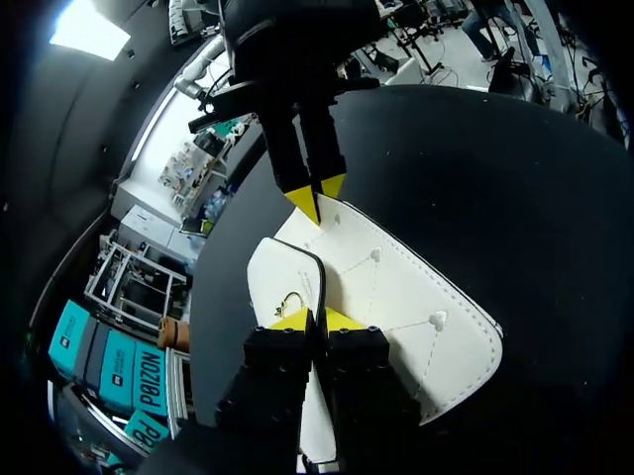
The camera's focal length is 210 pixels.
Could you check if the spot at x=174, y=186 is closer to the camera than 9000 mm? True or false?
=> true
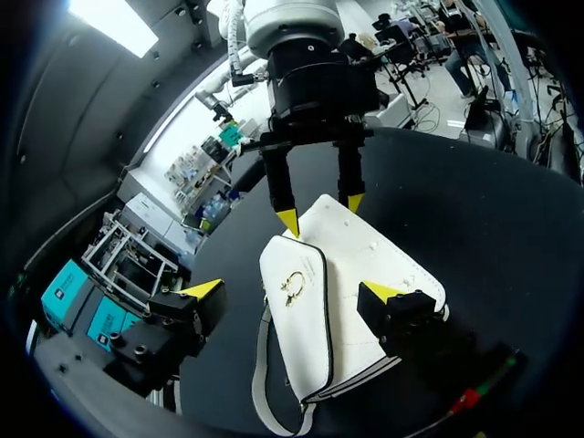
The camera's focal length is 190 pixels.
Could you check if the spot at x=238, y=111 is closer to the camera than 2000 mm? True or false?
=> false
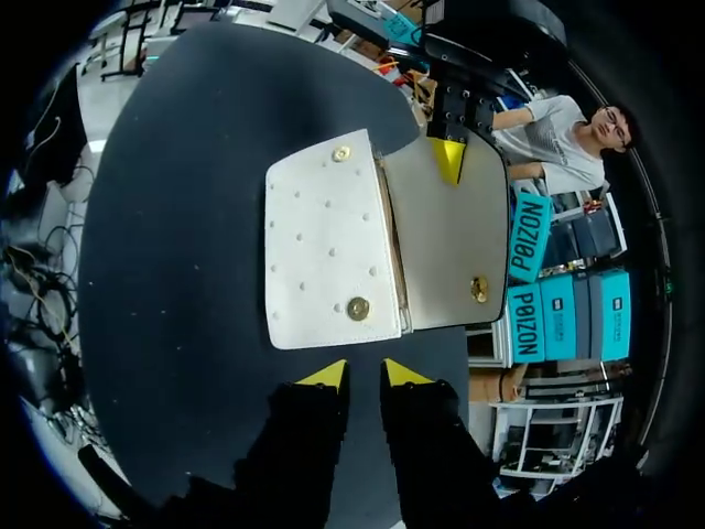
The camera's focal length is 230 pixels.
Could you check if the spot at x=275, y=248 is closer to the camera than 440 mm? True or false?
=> true
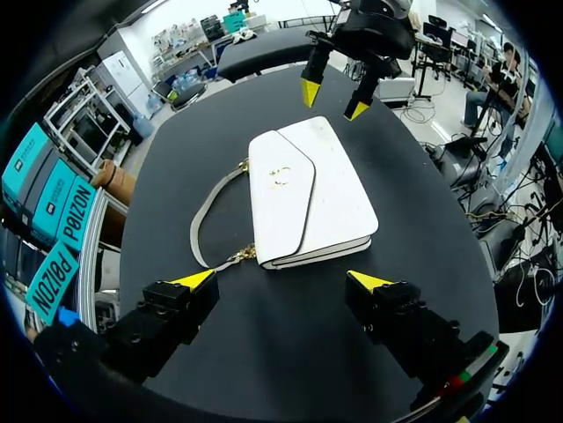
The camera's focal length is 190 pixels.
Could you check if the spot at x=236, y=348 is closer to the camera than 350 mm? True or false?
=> true
